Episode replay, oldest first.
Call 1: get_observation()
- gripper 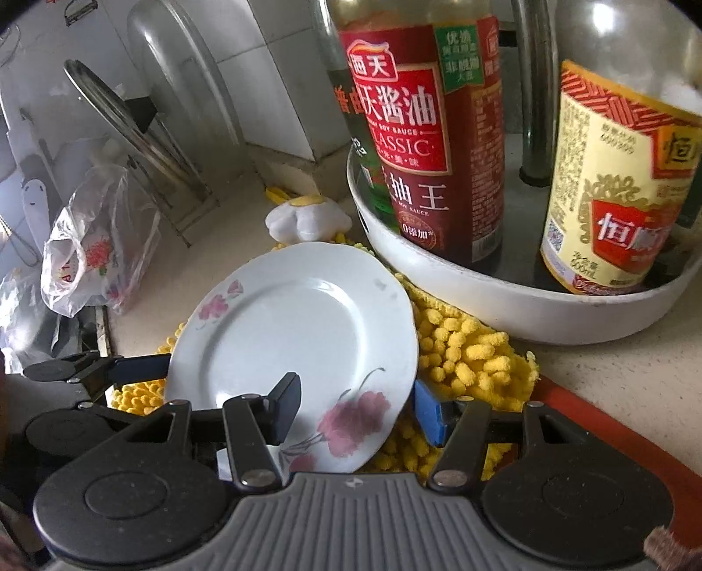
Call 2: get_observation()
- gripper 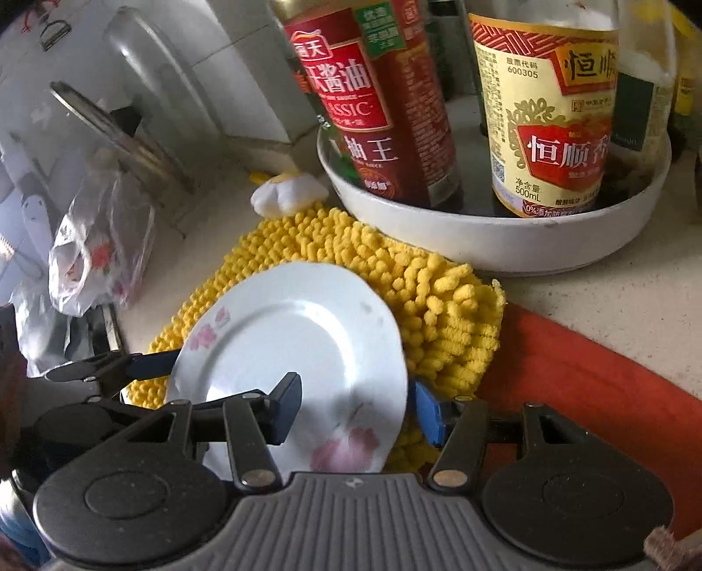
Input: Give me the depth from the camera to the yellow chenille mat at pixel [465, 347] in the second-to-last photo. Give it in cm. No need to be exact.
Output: Close to 16 cm.
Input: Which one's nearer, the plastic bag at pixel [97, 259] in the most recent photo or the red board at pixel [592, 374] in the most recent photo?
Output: The red board is the nearer one.
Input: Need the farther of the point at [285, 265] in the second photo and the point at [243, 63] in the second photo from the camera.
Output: The point at [243, 63] in the second photo is further away.
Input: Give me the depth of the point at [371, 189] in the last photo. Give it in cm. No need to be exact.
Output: Looks like 18 cm.
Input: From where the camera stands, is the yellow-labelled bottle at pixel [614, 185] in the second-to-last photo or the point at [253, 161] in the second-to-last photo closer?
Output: The yellow-labelled bottle at pixel [614, 185] in the second-to-last photo sits closer.
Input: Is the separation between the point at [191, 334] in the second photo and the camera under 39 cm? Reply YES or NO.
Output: YES
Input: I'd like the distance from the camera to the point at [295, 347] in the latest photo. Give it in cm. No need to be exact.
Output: I'd say 17 cm.
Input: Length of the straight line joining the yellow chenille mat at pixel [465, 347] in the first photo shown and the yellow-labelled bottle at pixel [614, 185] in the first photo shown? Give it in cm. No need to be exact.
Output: approx 10 cm
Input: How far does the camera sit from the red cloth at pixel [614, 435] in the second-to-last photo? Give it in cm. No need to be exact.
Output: Somewhere near 12 cm.
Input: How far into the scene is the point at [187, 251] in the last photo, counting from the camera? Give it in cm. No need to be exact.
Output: Somewhere near 33 cm.
